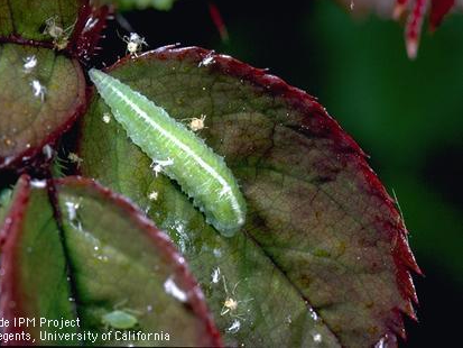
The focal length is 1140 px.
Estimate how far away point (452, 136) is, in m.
0.077
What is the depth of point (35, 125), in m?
0.060
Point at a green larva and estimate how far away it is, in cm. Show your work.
Pixel: (176, 154)
Opposite edges: (93, 69), (243, 221)
Apparent size = sqrt((243 - 93)**2 + (221 - 69)**2) = 214 px
Real size ~ 1.2 cm
Depth = focal length * real size / apparent size = 1140 * 1.2 / 214 = 6.4 cm
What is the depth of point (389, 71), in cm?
7.6
